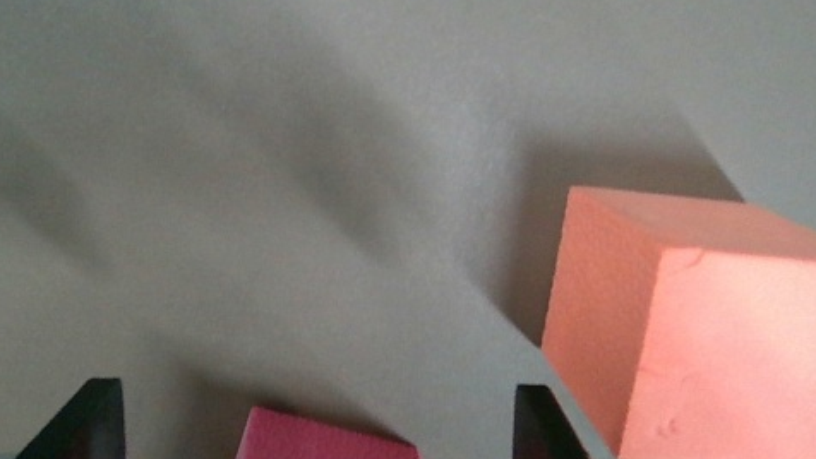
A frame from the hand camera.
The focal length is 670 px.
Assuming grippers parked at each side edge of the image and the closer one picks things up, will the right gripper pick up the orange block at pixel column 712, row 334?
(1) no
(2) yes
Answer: (2) yes
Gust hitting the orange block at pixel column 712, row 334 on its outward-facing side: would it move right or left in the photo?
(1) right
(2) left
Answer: (2) left
